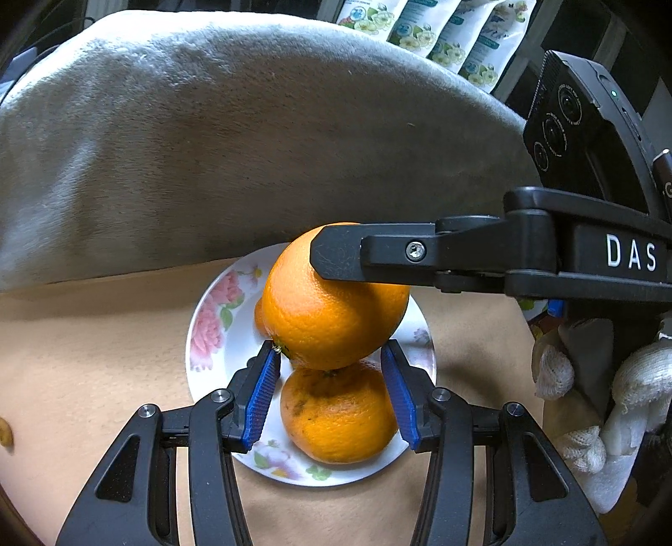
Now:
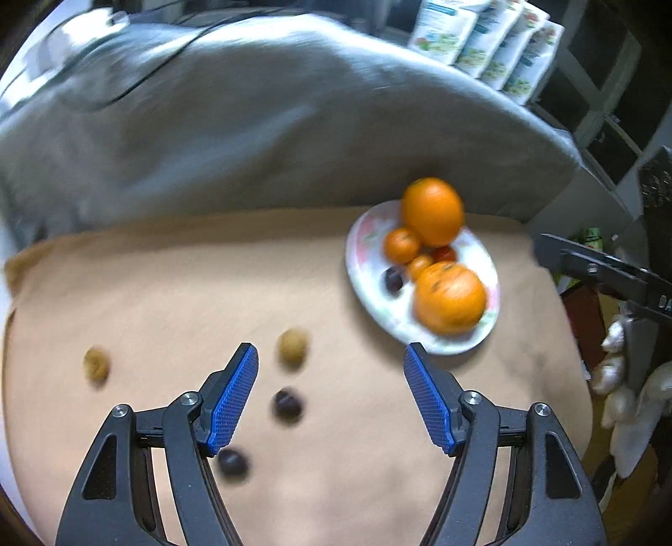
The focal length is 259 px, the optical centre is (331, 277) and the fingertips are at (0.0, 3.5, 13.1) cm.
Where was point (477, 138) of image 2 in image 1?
[401, 136]
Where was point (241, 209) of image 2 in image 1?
[87, 277]
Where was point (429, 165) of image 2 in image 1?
[321, 190]
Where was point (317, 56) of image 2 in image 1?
[97, 68]
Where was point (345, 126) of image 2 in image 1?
[143, 158]
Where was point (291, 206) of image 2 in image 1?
[142, 270]
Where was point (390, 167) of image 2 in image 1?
[249, 203]
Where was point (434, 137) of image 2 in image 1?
[314, 145]
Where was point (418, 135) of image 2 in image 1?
[280, 144]
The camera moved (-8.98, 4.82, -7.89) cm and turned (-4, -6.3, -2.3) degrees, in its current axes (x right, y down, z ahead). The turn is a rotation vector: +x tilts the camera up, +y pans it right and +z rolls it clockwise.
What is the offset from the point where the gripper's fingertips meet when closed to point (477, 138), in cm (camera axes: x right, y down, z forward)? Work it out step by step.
Match in image 1: (401, 136)
Lens distortion: too large to triangulate
Estimated depth ≈ 21.0 cm
Right of the camera ≈ 15.3 cm
Down from the camera ≈ -14.6 cm
From the fingertips = (right, down, depth) − fingertips = (15.3, -14.6, 21.0) − (0.0, 3.5, 13.1) = (15.3, -18.1, 7.9) cm
Is that point where the fingertips would close? no
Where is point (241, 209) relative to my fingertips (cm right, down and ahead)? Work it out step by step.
Match in image 1: (87, 277)
Lens distortion: too large to triangulate
Estimated depth ≈ 23.0 cm
Right of the camera ≈ -8.6 cm
Down from the camera ≈ -6.5 cm
From the fingertips = (right, down, depth) − fingertips = (-8.6, -6.5, 23.0) − (0.0, 3.5, 13.1) = (-8.6, -10.0, 9.9) cm
Is that point where the fingertips would close? no
